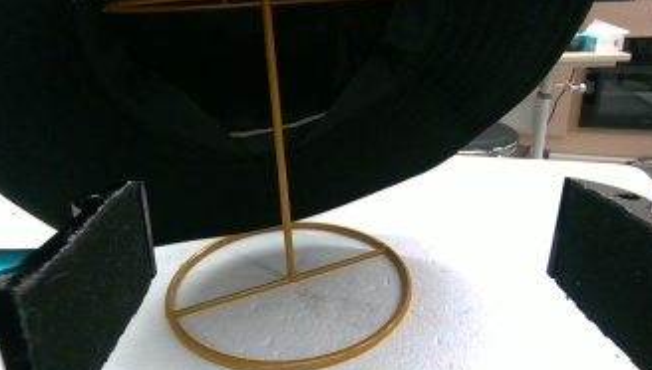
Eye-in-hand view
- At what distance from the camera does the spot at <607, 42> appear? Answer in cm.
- That's 141.1 centimetres.
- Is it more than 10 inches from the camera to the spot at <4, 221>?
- Yes
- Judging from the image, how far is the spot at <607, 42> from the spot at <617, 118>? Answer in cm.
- My estimate is 111.4 centimetres.
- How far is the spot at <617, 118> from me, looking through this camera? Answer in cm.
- Roughly 232.6 centimetres.
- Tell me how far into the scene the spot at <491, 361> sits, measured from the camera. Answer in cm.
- Its depth is about 22.1 centimetres.
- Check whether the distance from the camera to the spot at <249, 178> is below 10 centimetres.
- No
